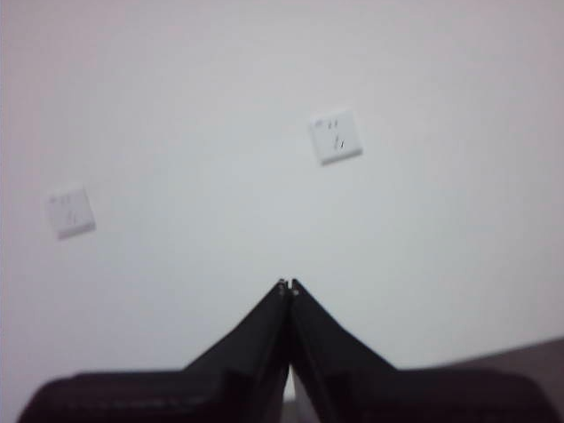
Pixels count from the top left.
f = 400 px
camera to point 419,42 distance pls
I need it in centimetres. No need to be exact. about 78cm
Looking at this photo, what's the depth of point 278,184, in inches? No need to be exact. about 33in
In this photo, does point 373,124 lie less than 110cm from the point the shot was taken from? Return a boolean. true
